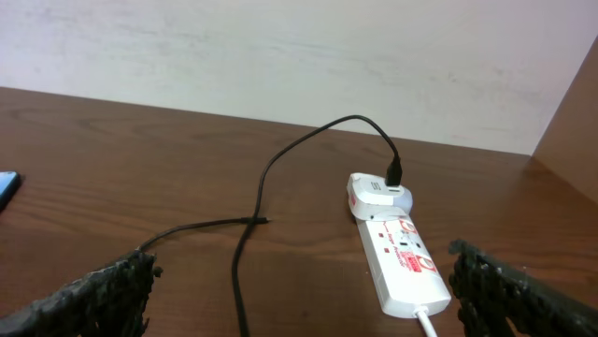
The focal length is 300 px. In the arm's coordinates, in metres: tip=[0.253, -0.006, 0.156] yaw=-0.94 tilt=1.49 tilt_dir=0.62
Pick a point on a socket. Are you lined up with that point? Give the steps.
Socket: pixel (397, 252)
Spot straight below the gripper: below the picture
Gap right in the picture ≈ 0.115 m
Gap up in the picture ≈ 0.156 m
Picture right, in the arm's axes = (cos(yaw), sin(yaw)) = (cos(-0.94), sin(-0.94)) = (0.590, -0.808)
Picture up, in the arm's axes = (-sin(yaw), cos(yaw)) = (0.808, 0.590)
Move = gap right × picture right + gap up × picture up = 0.115 × (0.590, -0.808) + 0.156 × (0.808, 0.590) = (0.194, -0.001) m
Goal = tip + move = (0.253, -0.006) + (0.194, -0.001) = (0.447, -0.007) m
Length of the move = √(0.194² + (-0.001)²) = 0.194 m
Lined up (within 0.02 m)? 0.194 ≥ 0.02, so no
